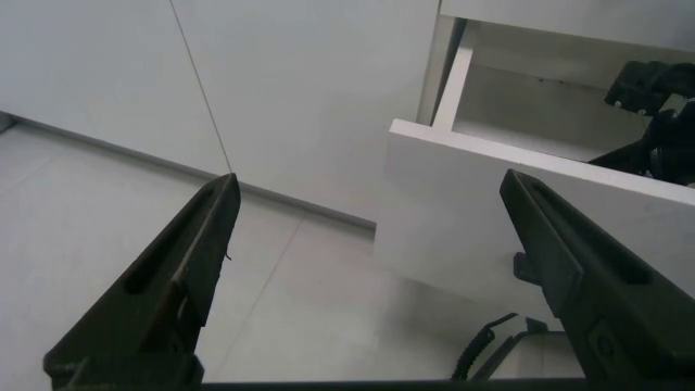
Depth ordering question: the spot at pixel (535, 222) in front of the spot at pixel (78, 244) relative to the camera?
yes
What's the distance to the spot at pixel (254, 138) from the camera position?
It's roughly 0.635 m from the lens.
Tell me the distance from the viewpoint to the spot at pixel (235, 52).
0.517 m or so.
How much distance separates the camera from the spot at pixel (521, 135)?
0.524 m from the camera.
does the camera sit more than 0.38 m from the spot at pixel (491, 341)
yes
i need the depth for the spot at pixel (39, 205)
The camera is 0.844 m from the spot at pixel (39, 205).
